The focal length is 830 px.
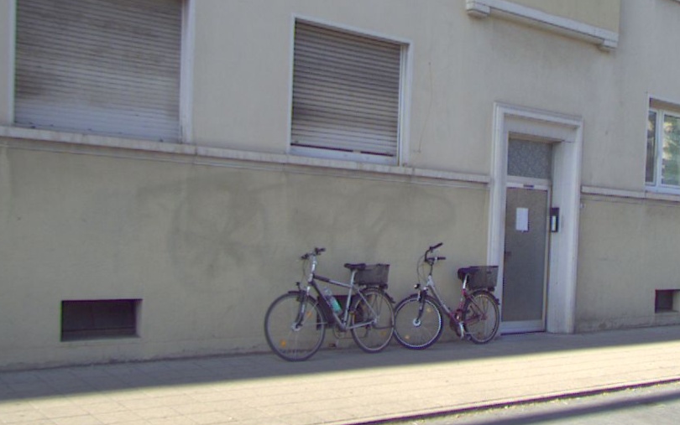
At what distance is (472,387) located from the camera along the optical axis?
7515mm

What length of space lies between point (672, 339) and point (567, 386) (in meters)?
3.97

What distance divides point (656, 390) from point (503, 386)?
166 cm

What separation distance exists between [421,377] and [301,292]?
5.37 feet

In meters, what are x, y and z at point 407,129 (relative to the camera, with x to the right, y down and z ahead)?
(0.83, -0.96, 10.06)

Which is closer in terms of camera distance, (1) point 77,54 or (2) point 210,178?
(1) point 77,54

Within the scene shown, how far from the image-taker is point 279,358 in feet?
27.8

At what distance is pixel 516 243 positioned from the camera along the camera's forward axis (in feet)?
41.4

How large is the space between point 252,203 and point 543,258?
16.6ft

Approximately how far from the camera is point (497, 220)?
10.8 m

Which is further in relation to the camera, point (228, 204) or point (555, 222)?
point (555, 222)

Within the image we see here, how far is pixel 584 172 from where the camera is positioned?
11890mm

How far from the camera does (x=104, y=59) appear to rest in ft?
26.6

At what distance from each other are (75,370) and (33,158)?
1847 mm

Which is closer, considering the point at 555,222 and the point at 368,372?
the point at 368,372

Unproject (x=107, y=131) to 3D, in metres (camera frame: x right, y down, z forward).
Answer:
(-2.19, -0.73, 8.12)

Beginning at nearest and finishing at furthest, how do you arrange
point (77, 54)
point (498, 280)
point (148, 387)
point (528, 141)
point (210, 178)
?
1. point (148, 387)
2. point (77, 54)
3. point (210, 178)
4. point (498, 280)
5. point (528, 141)

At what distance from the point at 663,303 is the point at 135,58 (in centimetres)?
936

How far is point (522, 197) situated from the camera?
12.5 metres

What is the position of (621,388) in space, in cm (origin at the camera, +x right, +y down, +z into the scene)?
(279, 167, 802)

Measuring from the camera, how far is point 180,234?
8392mm

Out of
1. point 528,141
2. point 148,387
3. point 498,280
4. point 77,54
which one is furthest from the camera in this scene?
point 528,141

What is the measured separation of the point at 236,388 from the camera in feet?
23.1
